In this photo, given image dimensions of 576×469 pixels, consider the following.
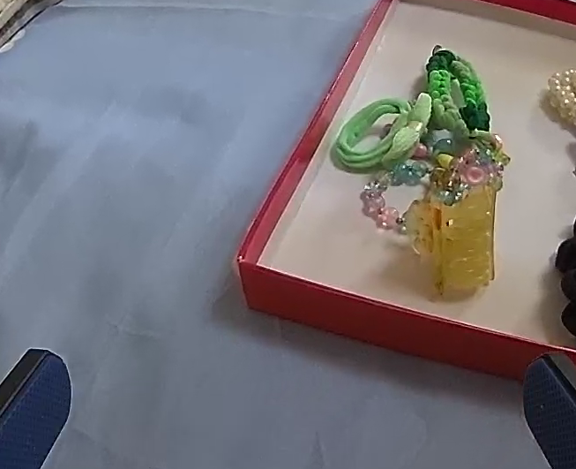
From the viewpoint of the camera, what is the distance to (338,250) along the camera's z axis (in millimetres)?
228

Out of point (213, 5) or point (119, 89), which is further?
point (213, 5)

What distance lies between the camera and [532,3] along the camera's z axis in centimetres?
33.9

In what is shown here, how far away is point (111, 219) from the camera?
0.24 metres

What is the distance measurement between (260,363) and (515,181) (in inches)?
6.02

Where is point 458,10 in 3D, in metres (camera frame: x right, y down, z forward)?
(0.124, -0.162, 0.359)

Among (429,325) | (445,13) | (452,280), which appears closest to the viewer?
(429,325)

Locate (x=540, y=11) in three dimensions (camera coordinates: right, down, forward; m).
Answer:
(0.183, -0.160, 0.340)

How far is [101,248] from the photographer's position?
0.23 meters

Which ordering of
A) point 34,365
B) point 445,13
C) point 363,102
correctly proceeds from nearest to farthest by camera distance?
point 34,365, point 363,102, point 445,13

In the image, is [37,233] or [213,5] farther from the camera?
[213,5]

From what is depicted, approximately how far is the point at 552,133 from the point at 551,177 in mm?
37

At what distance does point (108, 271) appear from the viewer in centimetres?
22.6

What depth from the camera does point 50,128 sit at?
0.29 meters

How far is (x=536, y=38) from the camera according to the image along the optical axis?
337mm

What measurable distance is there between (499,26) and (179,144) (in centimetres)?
23.9

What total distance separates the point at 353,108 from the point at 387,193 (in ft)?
0.21

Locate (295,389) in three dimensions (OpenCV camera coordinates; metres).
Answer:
(0.002, 0.055, 0.190)

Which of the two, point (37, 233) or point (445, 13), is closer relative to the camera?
point (37, 233)

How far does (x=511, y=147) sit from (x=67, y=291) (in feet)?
0.75

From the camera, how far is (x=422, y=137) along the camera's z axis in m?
0.26

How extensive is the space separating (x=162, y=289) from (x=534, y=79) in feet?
0.83

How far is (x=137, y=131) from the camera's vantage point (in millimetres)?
287
